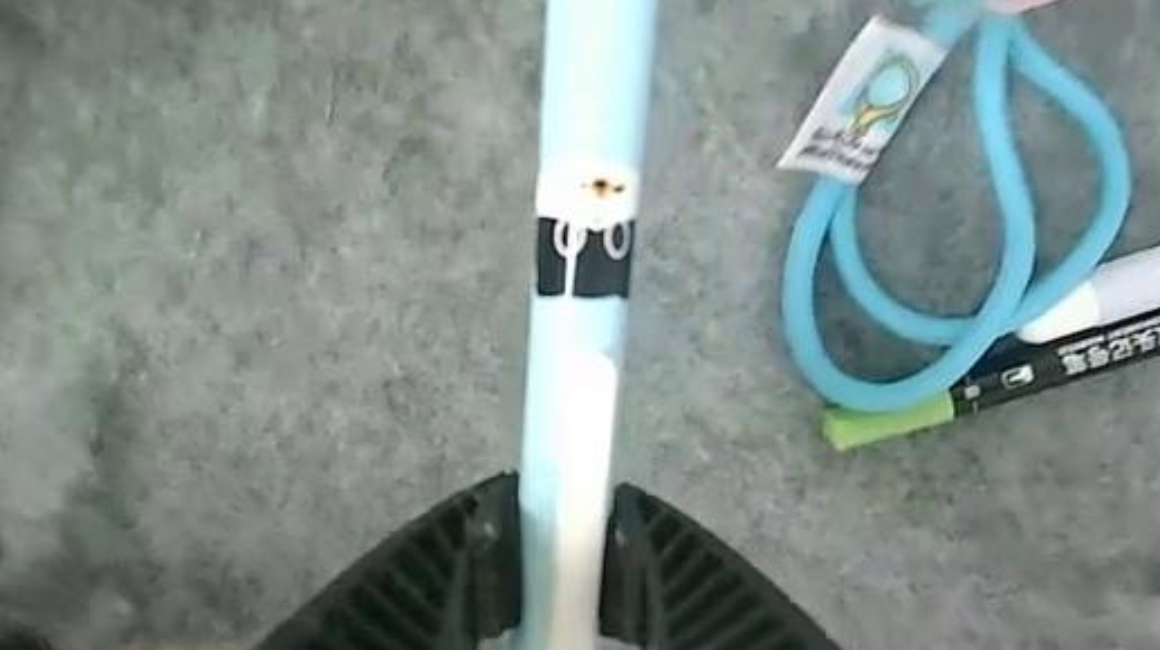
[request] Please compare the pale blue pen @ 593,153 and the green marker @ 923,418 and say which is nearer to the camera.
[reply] the pale blue pen
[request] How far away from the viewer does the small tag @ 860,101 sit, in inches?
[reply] 7.6 inches
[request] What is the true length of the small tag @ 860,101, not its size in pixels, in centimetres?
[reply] 3.1 centimetres
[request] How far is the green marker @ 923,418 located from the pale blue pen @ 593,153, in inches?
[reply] 5.0 inches
